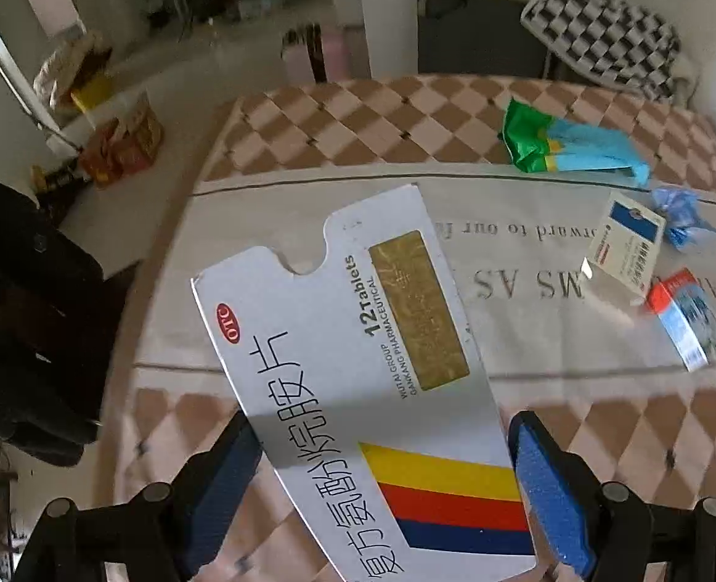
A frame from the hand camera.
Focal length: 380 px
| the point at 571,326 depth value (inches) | 11 |
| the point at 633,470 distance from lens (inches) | 8 |
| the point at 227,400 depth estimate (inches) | 11 |
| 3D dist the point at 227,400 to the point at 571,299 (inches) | 12 |
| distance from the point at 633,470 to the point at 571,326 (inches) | 5 |
